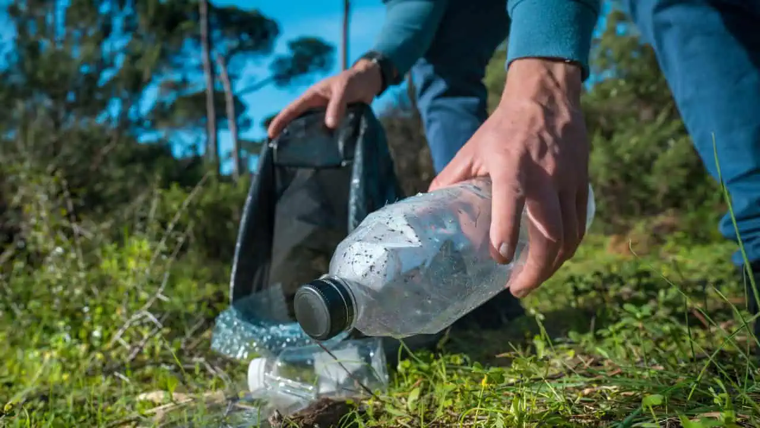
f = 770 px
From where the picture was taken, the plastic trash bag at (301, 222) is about 30 in away.
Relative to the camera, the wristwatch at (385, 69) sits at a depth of 33 in.
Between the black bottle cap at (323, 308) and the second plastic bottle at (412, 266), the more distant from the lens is the second plastic bottle.
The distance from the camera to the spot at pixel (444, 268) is 23 in.
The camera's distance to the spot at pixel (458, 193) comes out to 24 in.
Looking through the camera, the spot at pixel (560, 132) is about 22 in away.
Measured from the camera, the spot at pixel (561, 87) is 23 in away.
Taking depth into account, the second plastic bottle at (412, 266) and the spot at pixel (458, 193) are 3 in apart.
